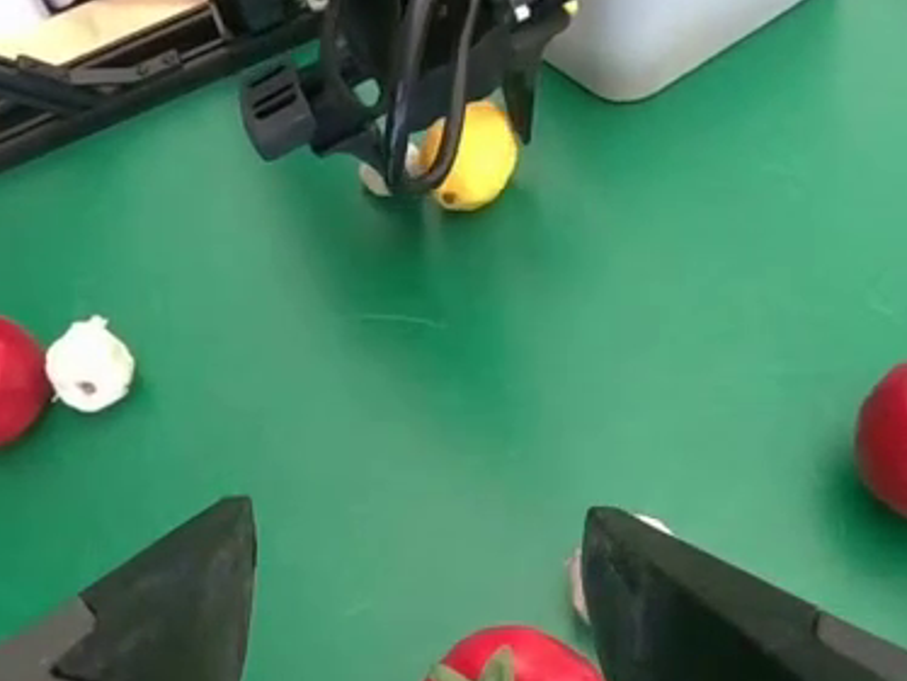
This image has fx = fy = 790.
If the photo is rotated 90 degrees clockwise, which ends up farther left: the lemon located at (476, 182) or the garlic bulb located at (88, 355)?
=> the garlic bulb
Is the garlic bulb less or more of a hazard to an arm working on the left side of the view than to one on the right?
=> more
Reading the image line by line, starting at the top like a page of text, which of the lemon or the garlic bulb comes later?
=> the garlic bulb
Suppose the garlic bulb is to be moved into the lemon's column of the photo. Is the needed shift toward the left?
=> no
If I crop the image to keep only what lies right of the gripper, will the lemon still be in the crop?
=> yes
